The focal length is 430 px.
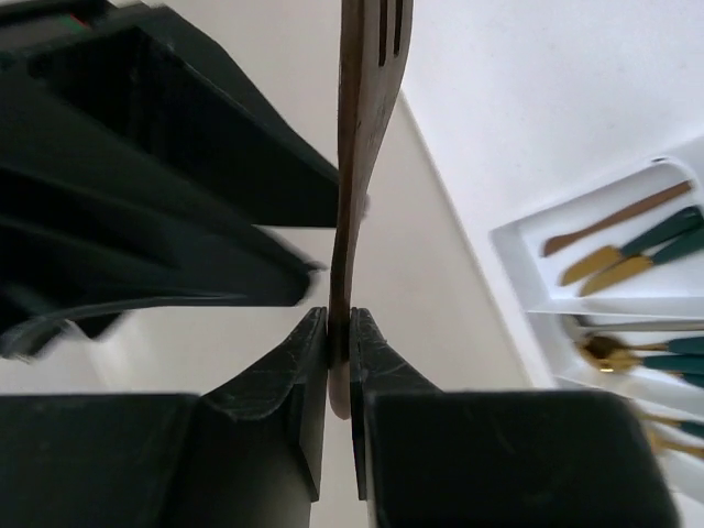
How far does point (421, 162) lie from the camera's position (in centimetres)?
65.6

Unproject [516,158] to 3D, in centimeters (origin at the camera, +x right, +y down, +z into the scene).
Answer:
(16.8, -11.6, 44.6)

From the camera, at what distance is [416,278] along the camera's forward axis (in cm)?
64.0

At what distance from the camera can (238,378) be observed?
3.35 inches

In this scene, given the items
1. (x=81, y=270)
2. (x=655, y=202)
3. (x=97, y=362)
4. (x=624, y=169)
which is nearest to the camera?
(x=81, y=270)

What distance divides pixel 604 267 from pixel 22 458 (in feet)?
1.39

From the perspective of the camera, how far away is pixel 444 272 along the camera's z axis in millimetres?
646

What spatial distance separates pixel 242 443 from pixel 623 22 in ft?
1.13

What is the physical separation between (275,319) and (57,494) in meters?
0.59

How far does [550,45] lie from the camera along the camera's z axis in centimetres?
33.9

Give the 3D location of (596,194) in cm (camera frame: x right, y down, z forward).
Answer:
(19.9, -6.3, 35.2)

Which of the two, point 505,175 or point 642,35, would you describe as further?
point 505,175

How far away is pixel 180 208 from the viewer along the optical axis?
0.09m

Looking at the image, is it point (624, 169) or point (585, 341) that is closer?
point (624, 169)

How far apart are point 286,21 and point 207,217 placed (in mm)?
675

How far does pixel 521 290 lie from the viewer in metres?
0.49

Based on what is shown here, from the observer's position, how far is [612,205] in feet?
1.12
